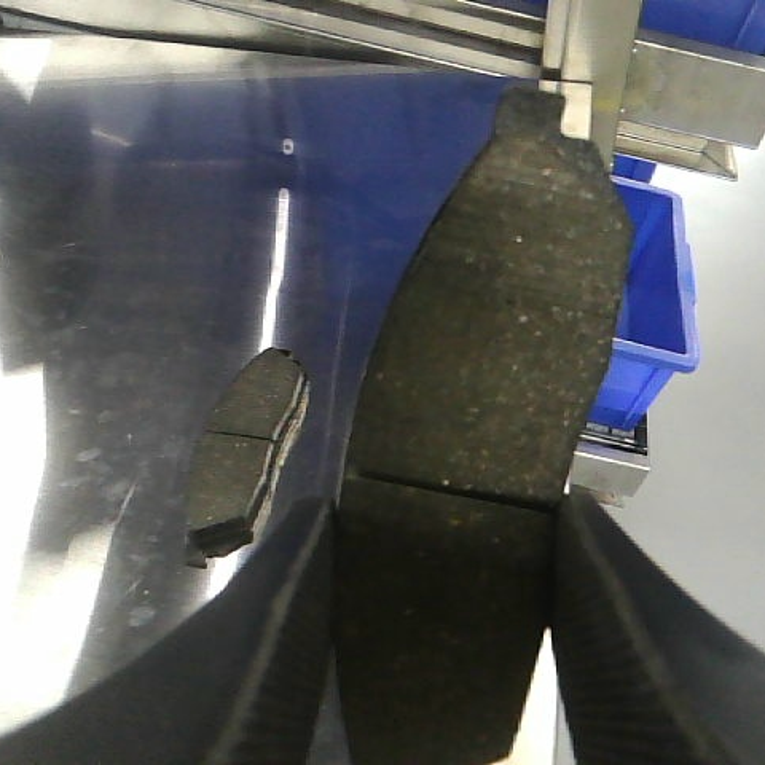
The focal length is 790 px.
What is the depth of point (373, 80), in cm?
57.6
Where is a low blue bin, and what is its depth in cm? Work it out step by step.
Pixel: (652, 314)
Endpoints: (641, 417), (665, 192)
Size in pixels = sqrt((665 - 641)**2 + (417 - 192)**2) = 226 px
Actual size ~ 35.1 cm
Depth = focal length * actual size / size in pixels = 790 * 35.1 / 226 = 122.7 cm
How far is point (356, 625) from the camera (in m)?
0.124
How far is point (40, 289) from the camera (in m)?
0.424
